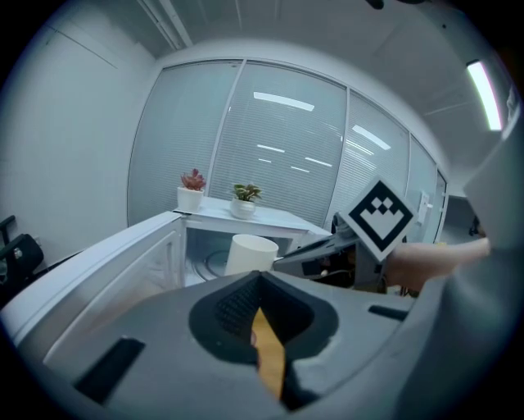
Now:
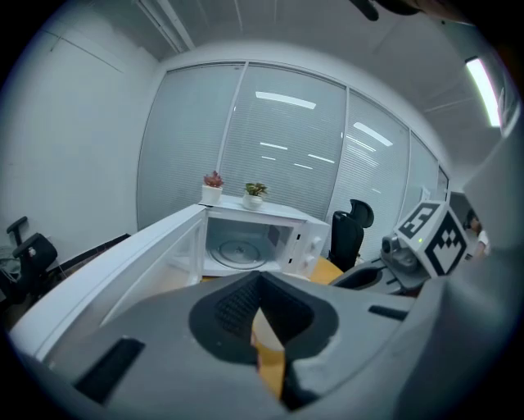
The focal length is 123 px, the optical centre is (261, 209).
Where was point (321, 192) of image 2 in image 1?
[319, 197]
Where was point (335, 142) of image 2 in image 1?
[334, 145]
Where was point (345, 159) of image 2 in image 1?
[344, 163]
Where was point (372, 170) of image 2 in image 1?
[370, 174]
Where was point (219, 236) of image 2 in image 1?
[205, 246]
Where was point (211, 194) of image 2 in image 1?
[189, 199]
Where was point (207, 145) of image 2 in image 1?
[200, 147]
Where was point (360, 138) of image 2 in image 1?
[359, 141]
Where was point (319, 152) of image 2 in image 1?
[318, 155]
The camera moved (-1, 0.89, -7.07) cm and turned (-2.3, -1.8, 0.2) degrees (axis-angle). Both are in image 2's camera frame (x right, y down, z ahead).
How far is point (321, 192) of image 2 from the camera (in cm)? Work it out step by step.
Match in image 1: (319, 197)
Lens distortion: small
Without the rotation = (319, 197) rotated by (2.3, 1.8, -0.2) degrees = (324, 192)
Parallax in x = 324 - 321 = 3 px, too small to triangulate
Estimated depth ~ 108.7 cm
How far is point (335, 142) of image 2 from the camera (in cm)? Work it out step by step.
Match in image 1: (334, 145)
Lens distortion: too large to triangulate
Estimated depth ~ 99.4 cm
